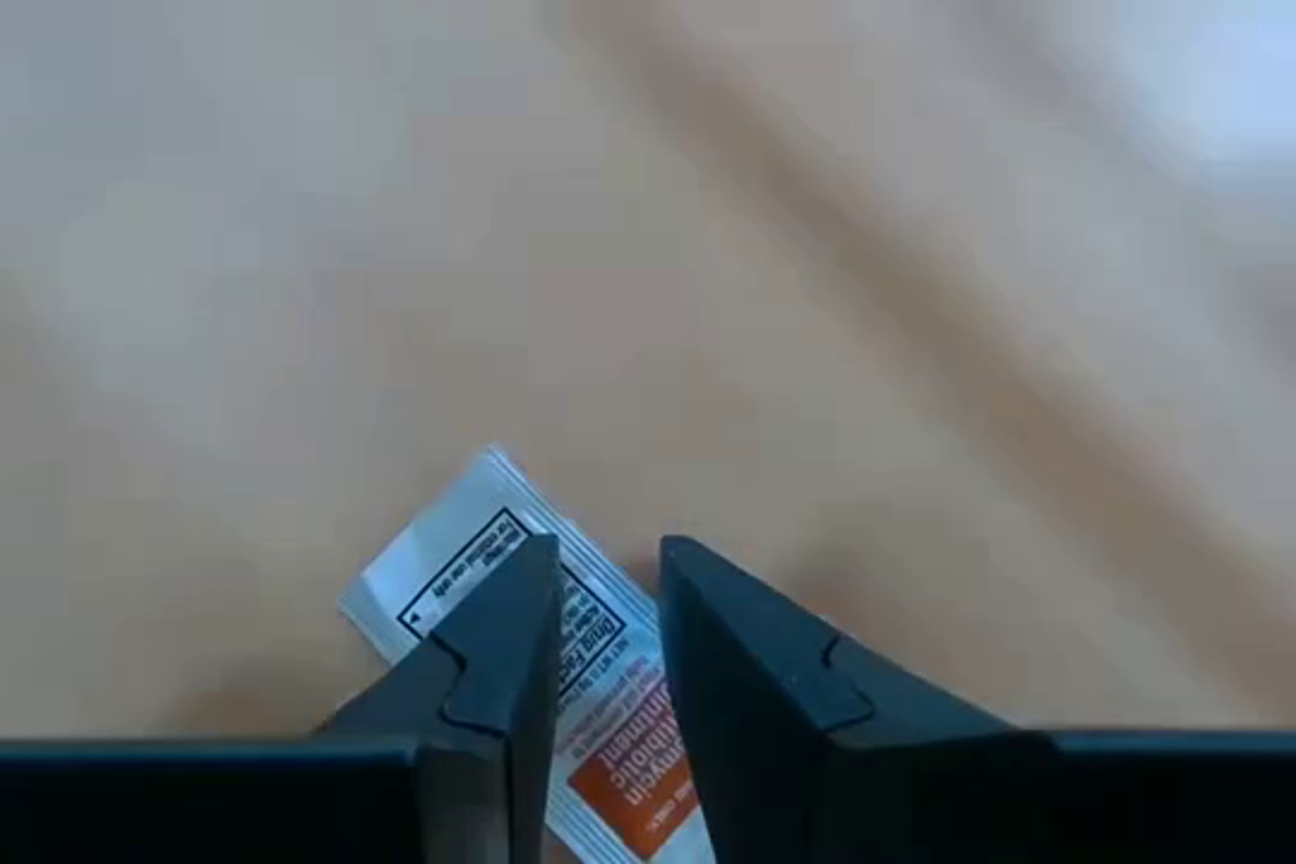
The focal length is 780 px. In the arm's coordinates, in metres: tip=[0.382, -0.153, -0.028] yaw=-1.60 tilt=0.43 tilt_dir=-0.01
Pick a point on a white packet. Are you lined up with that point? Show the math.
White packet: at (627, 817)
Spot straight below the gripper: (619, 567)
Offset right in the image ≈ -0.001 m
Offset up in the image ≈ -0.026 m
Image right, in the arm's axes = (cos(yaw), sin(yaw)) = (cos(-1.60), sin(-1.60)) = (-0.029, -1.000)
Image up, in the arm's axes = (-sin(yaw), cos(yaw)) = (1.000, -0.029)
Move = offset right × image right + offset up × image up = -0.001 × (-0.029, -1.000) + (-0.026) × (1.000, -0.029) = (-0.026, 0.002) m
Goal = tip + move = (0.382, -0.153) + (-0.026, 0.002) = (0.356, -0.151) m
Length of the move = √((-0.026)² + 0.002²) = 0.026 m
Lined up (within 0.02 m)? 0.026 ≥ 0.02, so no
